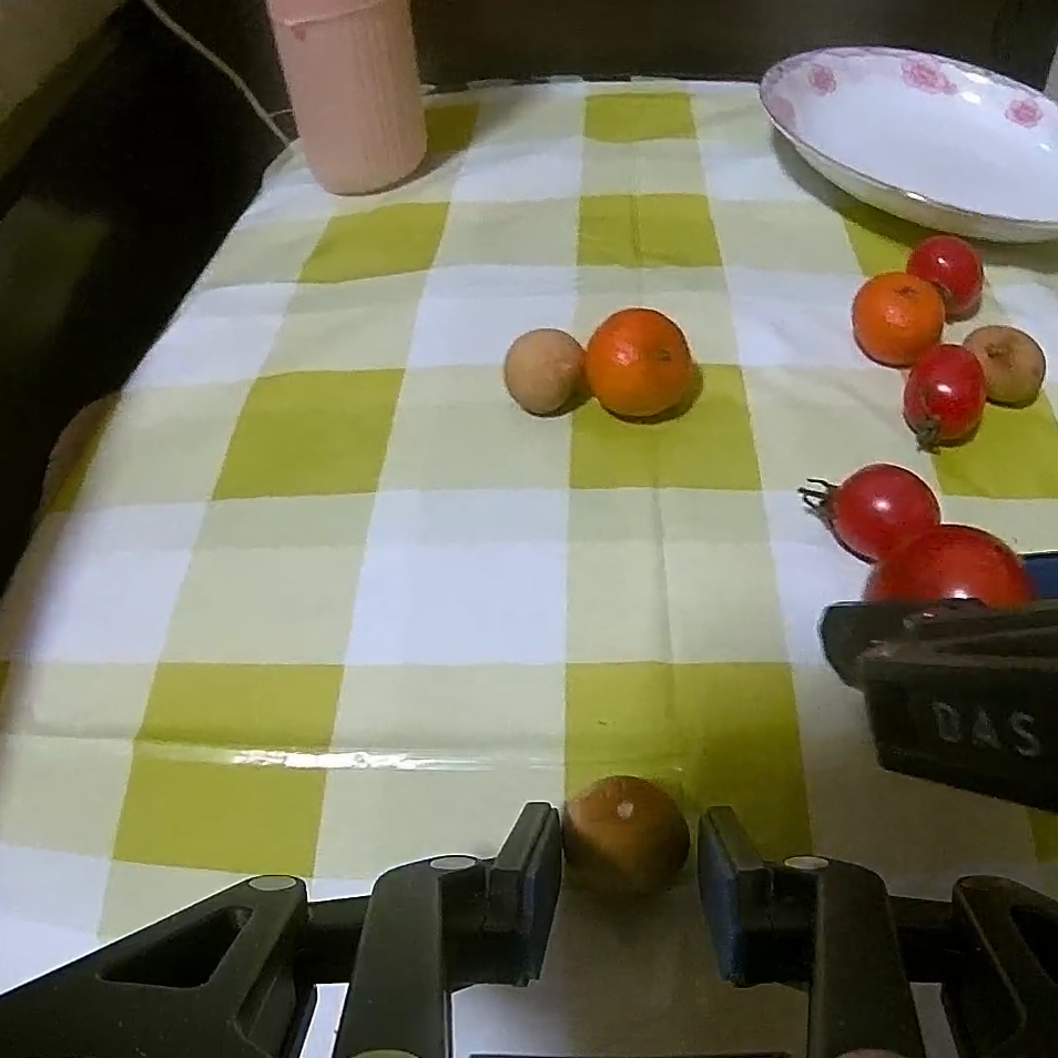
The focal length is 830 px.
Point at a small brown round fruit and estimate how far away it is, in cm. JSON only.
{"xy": [626, 838], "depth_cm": 14.9}
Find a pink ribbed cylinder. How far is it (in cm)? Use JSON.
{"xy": [331, 43], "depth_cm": 26.0}
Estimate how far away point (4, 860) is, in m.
0.169
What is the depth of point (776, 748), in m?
0.197
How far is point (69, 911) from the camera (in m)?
0.164
